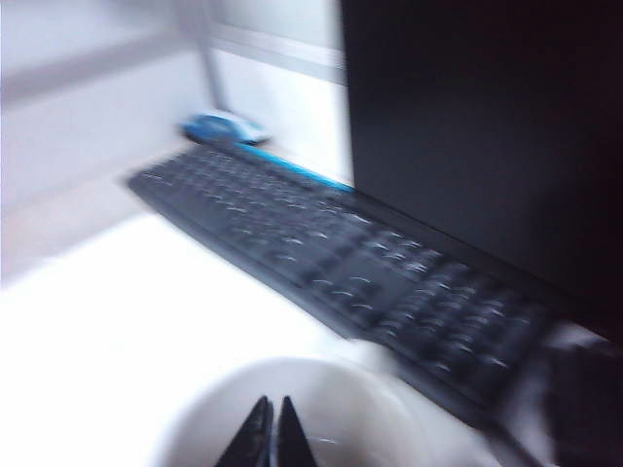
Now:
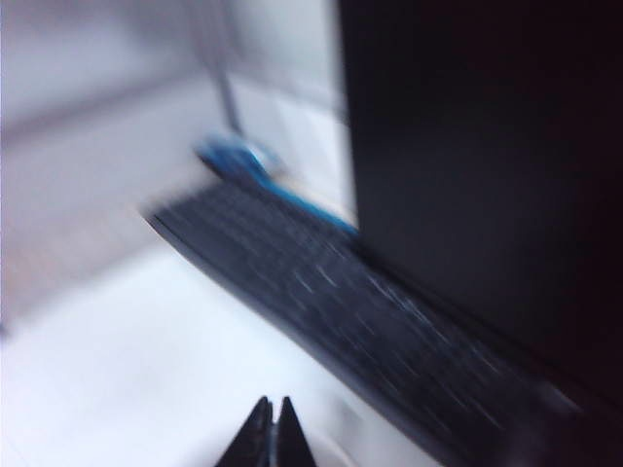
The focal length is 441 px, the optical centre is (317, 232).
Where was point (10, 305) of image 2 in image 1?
out of view
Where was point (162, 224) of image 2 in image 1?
[142, 188]
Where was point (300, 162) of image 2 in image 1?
[287, 134]
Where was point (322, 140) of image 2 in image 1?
[311, 107]
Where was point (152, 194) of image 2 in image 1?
[132, 169]
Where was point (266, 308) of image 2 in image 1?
[254, 264]
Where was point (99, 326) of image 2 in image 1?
[74, 288]
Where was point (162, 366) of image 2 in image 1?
[141, 325]
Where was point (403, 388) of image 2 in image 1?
[403, 333]
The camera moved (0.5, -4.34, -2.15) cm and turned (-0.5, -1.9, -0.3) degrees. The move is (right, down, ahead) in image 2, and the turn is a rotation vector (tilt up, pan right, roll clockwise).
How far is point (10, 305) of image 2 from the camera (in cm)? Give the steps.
In image 1: out of view, so can't triangulate
Depth ≈ 53.0 cm
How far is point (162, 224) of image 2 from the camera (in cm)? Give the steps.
In image 1: (142, 188)
Lens distortion: small
Without the rotation = (142, 188) rotated by (0.5, 1.9, 0.3) degrees = (159, 184)
Parallax in y = 184 - 224 = -40 px
Pixels from centre = 184 - 232 = -48 px
Depth = (focal length · move down - pixels from centre · move ahead) / parallax = (441 · (-4.34) - (-48) · (-2.15)) / (-40) = (-1913.94 - 103.2) / (-40) = -2017.14 / (-40) = 50.4 cm
